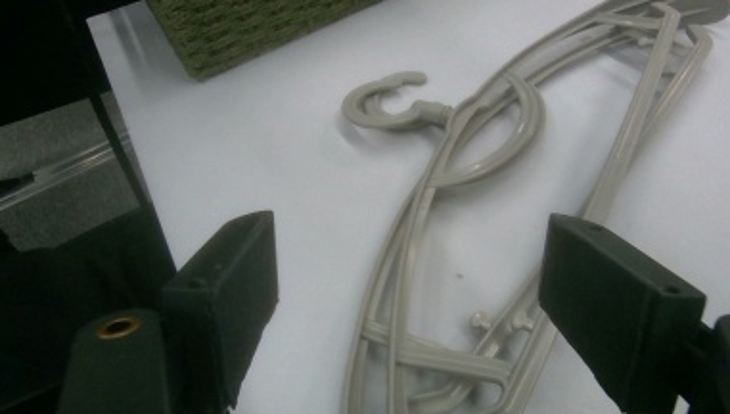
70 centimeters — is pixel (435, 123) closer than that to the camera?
yep
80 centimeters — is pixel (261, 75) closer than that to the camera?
yep
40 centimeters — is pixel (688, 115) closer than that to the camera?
yep
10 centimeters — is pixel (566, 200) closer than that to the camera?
nope
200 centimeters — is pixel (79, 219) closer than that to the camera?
yep
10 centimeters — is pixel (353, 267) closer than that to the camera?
nope
